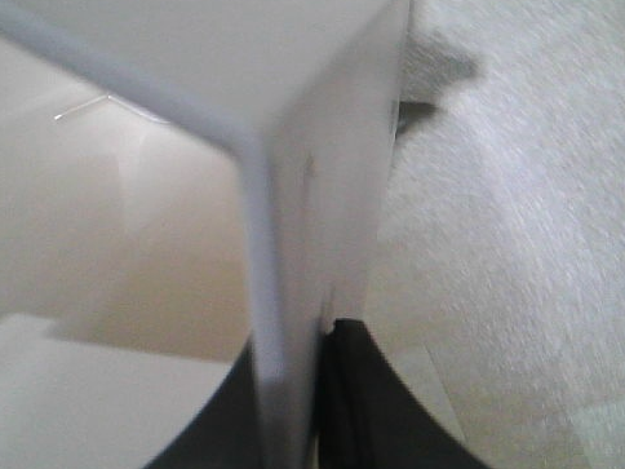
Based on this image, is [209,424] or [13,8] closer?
[13,8]

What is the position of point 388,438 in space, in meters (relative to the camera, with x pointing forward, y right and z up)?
(0.078, 0.009, -0.024)

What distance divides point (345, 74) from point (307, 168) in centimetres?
2.1

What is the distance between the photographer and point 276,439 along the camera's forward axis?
7.8 centimetres

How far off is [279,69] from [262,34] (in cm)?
1.1

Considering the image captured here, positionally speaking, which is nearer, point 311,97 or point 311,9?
point 311,97

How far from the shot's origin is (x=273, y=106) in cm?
6.1

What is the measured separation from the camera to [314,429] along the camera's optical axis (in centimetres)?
11.7

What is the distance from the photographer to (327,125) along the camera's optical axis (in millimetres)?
83

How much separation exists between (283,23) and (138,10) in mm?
21

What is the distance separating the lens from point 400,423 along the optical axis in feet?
0.268

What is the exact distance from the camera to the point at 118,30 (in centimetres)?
6.3

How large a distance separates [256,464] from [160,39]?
0.047 metres

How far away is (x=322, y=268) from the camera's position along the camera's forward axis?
3.96 inches

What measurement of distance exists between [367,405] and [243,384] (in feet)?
0.059

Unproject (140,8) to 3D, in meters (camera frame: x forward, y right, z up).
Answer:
(0.070, -0.019, 0.025)

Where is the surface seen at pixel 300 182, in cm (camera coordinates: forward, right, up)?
(7.1, -0.1, 0.6)

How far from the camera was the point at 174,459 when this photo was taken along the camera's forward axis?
73mm

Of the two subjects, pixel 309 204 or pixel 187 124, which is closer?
pixel 187 124

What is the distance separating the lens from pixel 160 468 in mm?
71
